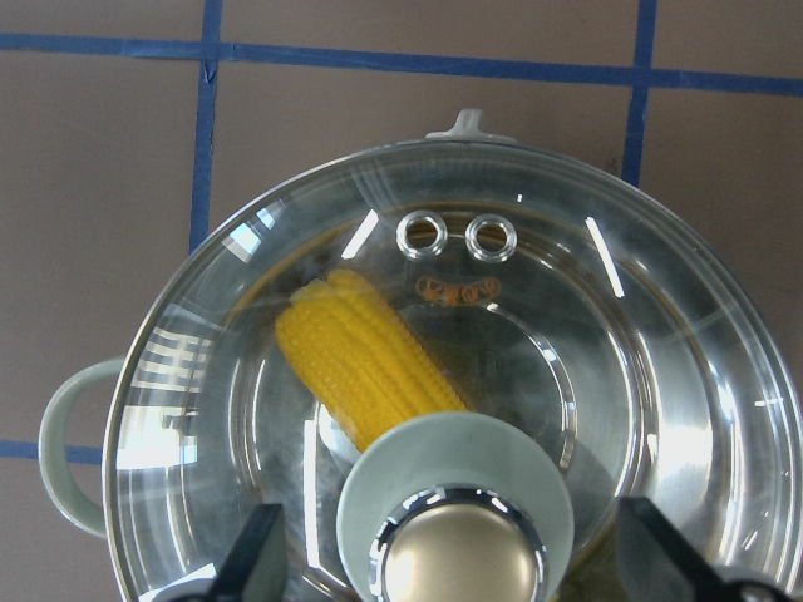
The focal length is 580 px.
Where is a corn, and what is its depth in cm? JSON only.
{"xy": [344, 339], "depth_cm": 24.2}
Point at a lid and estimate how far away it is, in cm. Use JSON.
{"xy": [572, 314], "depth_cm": 27.5}
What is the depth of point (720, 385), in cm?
21.2
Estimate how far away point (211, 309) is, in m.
0.21
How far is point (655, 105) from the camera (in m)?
0.32
